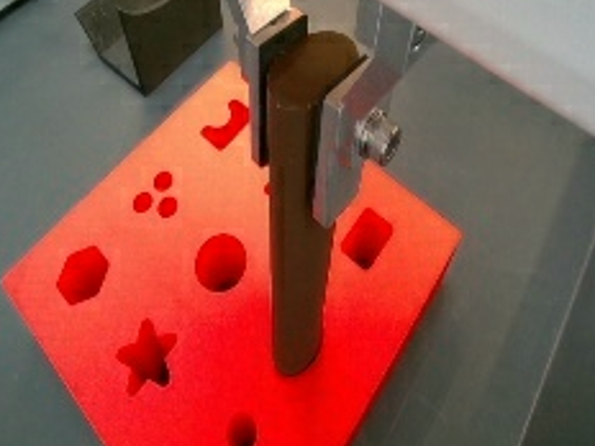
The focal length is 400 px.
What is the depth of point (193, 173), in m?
0.309
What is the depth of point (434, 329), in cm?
30.0
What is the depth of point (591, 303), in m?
0.286
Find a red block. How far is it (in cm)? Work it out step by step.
Position in the image: (170, 362)
Edge pixels: (74, 211), (358, 427)
Size in pixels = sqrt((358 - 74)**2 + (427 - 211)**2) = 357 px
Physical size ~ 23.0 cm
Depth = focal length * physical size / size in pixels = 400 * 23.0 / 357 = 25.8 cm
